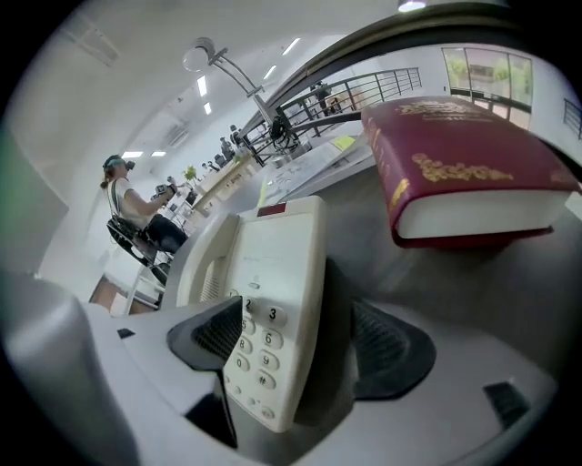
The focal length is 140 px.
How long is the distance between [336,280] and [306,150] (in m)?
0.449

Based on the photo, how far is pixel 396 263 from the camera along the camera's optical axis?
11.8 cm

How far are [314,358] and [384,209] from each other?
18.9 cm

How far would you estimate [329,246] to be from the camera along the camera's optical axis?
0.174m

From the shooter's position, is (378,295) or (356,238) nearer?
(378,295)

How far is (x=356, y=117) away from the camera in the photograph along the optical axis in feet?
1.276

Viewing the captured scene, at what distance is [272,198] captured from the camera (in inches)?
11.23

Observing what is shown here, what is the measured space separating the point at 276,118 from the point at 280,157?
0.425 ft

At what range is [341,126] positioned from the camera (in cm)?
258.6

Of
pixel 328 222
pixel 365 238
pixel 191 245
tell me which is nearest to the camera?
pixel 365 238

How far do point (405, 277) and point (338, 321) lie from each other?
0.254 feet

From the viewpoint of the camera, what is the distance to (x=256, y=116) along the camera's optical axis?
91.1cm

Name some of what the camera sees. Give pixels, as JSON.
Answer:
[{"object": "telephone", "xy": [273, 273]}]

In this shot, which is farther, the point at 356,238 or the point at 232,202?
the point at 232,202

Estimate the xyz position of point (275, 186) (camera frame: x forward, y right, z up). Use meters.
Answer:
(0.318, -0.041, 0.117)

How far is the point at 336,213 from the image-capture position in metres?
0.200

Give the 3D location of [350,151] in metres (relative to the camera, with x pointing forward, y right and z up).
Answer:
(0.235, 0.113, 0.164)

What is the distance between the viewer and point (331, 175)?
0.233m
